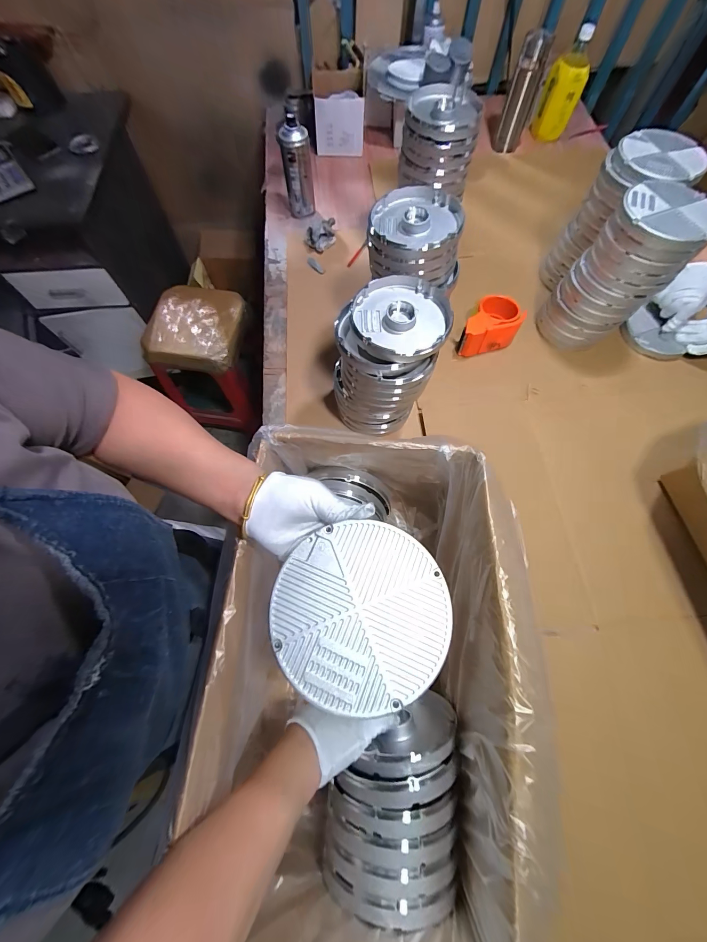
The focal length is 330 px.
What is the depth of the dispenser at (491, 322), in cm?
65.8
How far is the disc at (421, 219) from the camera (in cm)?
49.4
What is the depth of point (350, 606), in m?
0.254
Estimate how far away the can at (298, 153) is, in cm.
74.0
